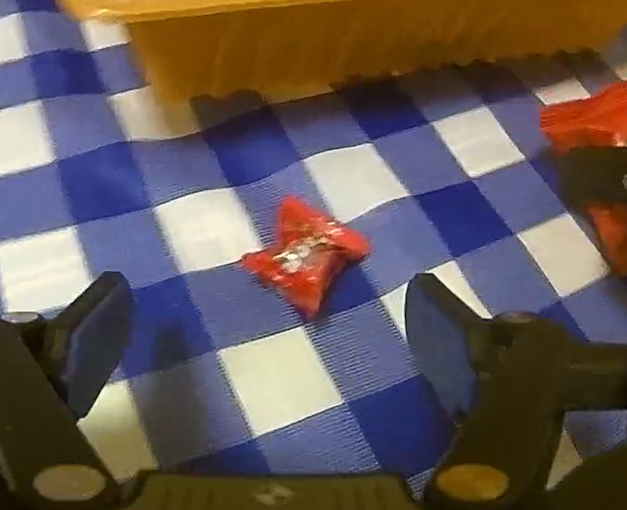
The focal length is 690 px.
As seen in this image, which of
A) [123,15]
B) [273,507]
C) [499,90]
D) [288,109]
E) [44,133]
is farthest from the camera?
[499,90]

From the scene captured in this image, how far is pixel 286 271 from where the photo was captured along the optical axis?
202mm

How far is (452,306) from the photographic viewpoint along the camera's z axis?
123mm

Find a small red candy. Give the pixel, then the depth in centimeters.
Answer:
(303, 255), 20.3 centimeters

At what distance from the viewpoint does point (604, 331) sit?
8.56 inches

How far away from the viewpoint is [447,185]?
24.4 cm

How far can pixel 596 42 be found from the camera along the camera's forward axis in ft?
0.97

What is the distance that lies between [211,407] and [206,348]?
19 mm

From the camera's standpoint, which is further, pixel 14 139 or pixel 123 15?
pixel 14 139

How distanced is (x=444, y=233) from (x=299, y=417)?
3.21 inches

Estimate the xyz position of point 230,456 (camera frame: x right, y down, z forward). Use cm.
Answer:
(-2.2, 5.6, 18.2)

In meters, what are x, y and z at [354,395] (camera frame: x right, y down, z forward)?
(0.012, 0.041, 0.199)

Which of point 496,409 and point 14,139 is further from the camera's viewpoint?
point 14,139

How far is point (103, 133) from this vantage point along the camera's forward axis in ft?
0.78

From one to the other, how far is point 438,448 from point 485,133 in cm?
12.9

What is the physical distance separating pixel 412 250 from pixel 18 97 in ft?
0.51

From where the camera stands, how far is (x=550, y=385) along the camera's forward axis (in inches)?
3.32

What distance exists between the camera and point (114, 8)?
0.578 ft
